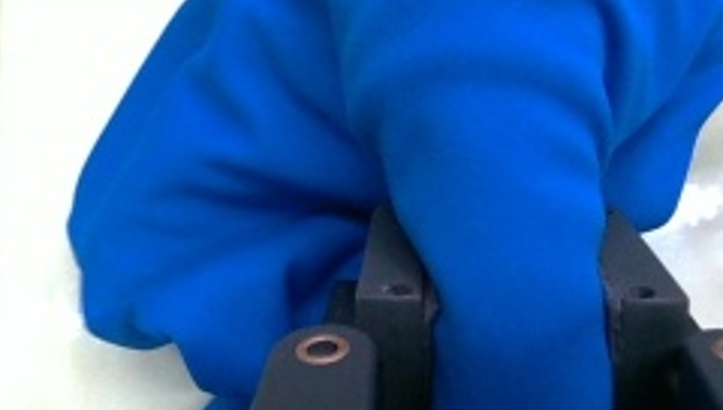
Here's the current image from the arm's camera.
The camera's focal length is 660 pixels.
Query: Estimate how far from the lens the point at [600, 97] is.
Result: About 8.2cm.
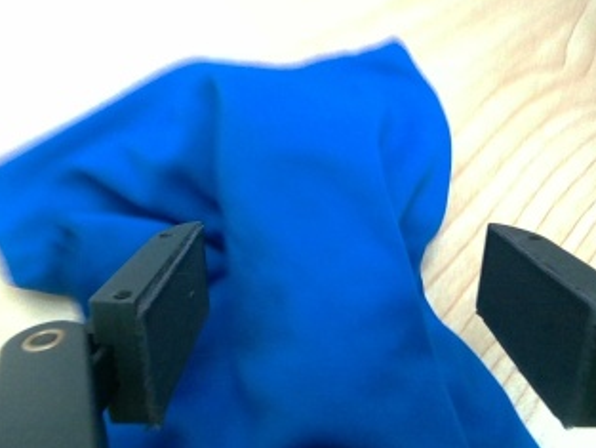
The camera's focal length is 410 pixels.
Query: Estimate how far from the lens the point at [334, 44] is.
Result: About 19.0cm.
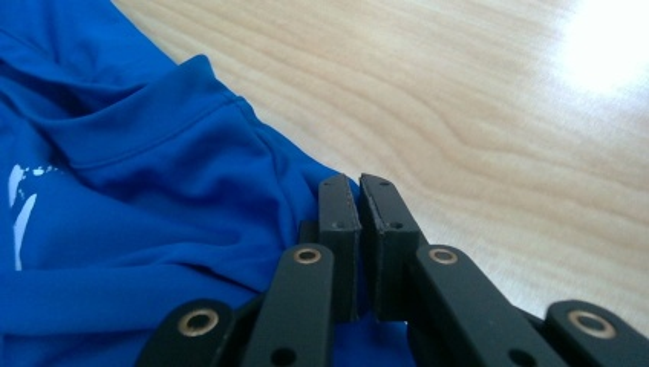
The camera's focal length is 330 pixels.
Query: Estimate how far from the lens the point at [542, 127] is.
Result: About 13.0cm.
